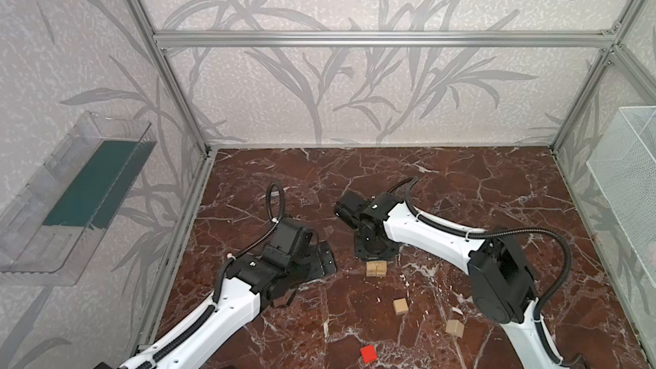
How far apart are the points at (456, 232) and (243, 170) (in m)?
0.800
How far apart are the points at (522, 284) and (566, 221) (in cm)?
59.6
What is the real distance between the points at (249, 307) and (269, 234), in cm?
13.9
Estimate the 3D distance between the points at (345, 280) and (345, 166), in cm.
39.0
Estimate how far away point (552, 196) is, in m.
1.117
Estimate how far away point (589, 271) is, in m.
0.960
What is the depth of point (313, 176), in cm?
116.8
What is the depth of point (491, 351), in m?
0.836
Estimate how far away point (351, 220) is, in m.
0.750
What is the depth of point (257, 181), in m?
1.156
